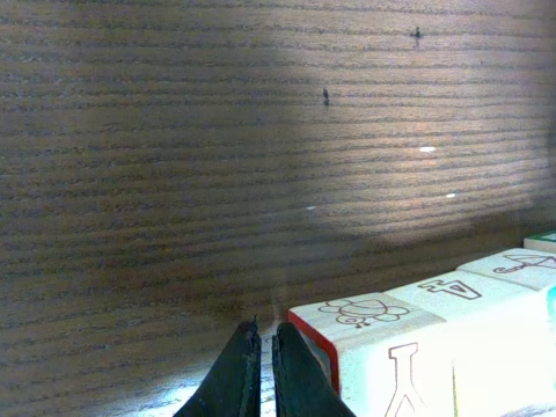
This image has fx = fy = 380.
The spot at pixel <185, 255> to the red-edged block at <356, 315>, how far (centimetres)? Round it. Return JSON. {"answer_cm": 5}
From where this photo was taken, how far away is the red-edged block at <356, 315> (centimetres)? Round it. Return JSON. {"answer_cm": 10}
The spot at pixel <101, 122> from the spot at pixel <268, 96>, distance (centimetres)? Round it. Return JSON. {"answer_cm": 4}
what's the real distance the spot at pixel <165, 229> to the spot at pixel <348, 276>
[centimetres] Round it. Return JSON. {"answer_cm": 5}
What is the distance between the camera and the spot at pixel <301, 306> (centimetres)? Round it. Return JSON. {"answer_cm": 11}
